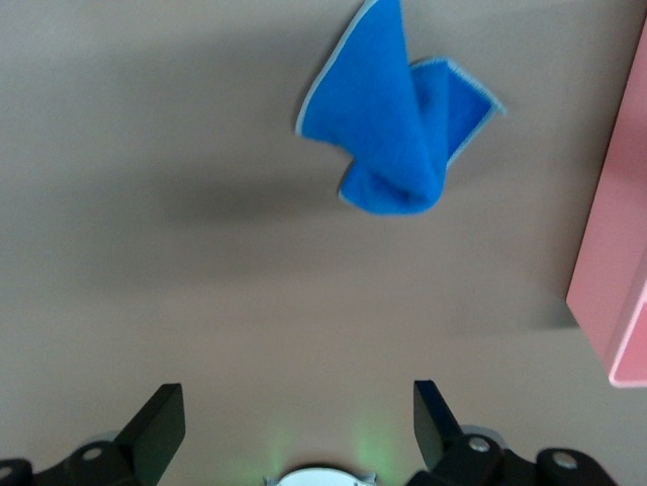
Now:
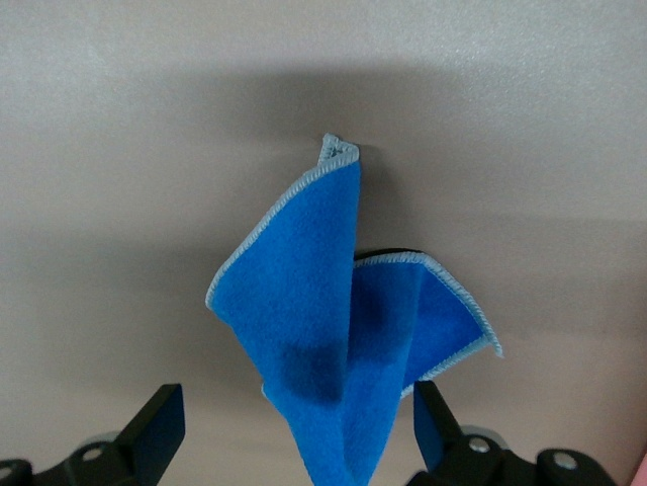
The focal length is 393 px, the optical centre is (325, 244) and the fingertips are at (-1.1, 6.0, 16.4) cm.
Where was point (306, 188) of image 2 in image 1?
[370, 9]
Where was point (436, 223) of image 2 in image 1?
[451, 31]
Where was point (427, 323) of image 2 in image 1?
[452, 113]
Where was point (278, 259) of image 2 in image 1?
[360, 64]
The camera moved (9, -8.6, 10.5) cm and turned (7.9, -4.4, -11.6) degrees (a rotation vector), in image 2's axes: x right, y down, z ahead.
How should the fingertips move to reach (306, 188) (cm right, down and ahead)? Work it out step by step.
Same point in image 1: (370, 9)
Lens distortion: small
With the camera's turn undone = (370, 9) rotated by (-7.9, 4.4, 11.6) degrees = (436, 90)
Shift in x = 436 - 306 = 130 px
Pixels from centre = 436 - 325 = 111 px
Depth = (focal length * move right - pixels from centre * move ahead) / shift = (393 * 9 - 111 * 10.5) / 130 = (3537 - 1165.5) / 130 = 2371.5 / 130 = 18.2 cm
Right of the camera = (x - centre x) * depth / focal length = (306 - 325) * 18.2 / 393 = -0.9 cm
Down from the camera = (y - centre y) * depth / focal length = (188 - 244) * 18.2 / 393 = -2.6 cm
Offset = (right, down, depth) - fingertips = (-0.9, -2.6, 18.2) - (-1.1, 6.0, 16.4) = (0.2, -8.6, 1.8) cm
Between the fingers? no
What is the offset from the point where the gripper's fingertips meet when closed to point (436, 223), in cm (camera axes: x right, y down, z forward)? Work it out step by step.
Same point in image 1: (451, 31)
Lens distortion: small
With the camera's turn undone = (451, 31) rotated by (-7.9, 4.4, 11.6) degrees = (511, 122)
Shift in y = 122 - 223 = -101 px
Pixels from centre = 122 - 244 = -122 px
Depth = (focal length * move down - pixels from centre * move ahead) / shift = (393 * (-8.6) - (-122) * 10.5) / (-101) = (-3379.8 - (-1281)) / (-101) = -2098.8 / (-101) = 20.8 cm
Right of the camera = (x - centre x) * depth / focal length = (436 - 325) * 20.8 / 393 = 5.9 cm
Down from the camera = (y - centre y) * depth / focal length = (223 - 244) * 20.8 / 393 = -1.1 cm
Offset = (right, down, depth) - fingertips = (5.9, -1.1, 20.8) - (-1.1, 6.0, 16.4) = (7.0, -7.1, 4.4) cm
Between the fingers? no
